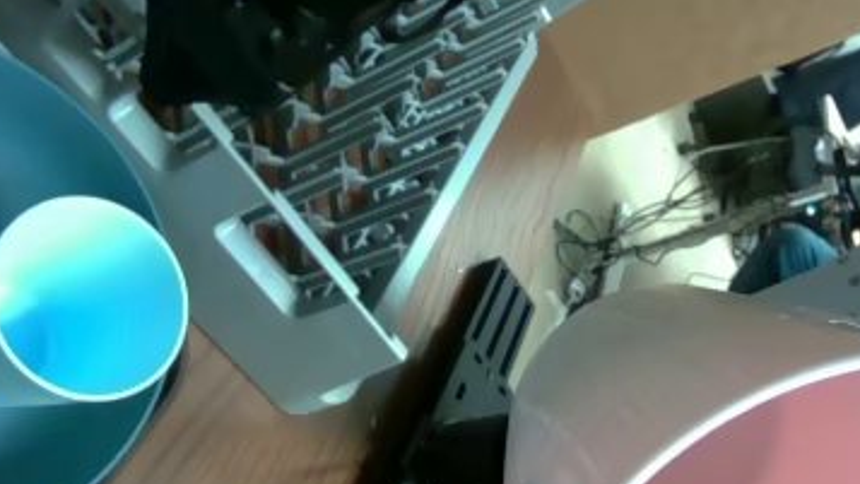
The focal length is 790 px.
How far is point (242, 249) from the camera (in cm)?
37.8
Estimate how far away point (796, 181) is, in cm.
341.5
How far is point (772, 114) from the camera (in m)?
3.547
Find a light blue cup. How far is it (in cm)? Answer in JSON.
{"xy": [49, 328], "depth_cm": 33.2}
